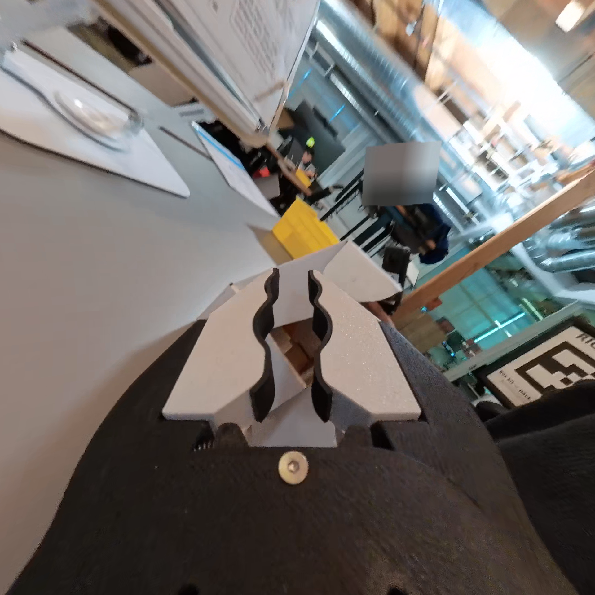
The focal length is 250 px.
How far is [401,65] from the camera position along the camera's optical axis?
159.43 inches

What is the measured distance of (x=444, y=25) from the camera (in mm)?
3084

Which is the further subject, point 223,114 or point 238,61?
point 223,114

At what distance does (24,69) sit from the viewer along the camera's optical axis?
0.832ft

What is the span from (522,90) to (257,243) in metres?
3.00

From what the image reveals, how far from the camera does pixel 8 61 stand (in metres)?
0.24

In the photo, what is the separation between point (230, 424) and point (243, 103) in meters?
0.36

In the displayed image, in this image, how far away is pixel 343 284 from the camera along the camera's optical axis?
0.17 metres

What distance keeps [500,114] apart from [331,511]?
15.686 ft

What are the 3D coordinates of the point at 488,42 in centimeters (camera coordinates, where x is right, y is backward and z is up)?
(157.9, -206.0, 210.1)

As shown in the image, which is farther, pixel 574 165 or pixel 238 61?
pixel 574 165

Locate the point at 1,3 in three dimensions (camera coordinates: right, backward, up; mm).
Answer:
(-372, -313, 369)

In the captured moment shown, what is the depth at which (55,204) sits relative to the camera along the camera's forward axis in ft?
0.63

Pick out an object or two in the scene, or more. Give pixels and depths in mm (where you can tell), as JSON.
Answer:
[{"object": "box", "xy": [296, 350]}, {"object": "grey table", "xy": [96, 264], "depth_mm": 186}]

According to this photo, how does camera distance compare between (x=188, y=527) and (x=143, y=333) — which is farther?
(x=143, y=333)

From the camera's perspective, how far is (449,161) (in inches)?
172.42

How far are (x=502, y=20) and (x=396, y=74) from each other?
106.41 inches

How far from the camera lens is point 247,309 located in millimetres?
101
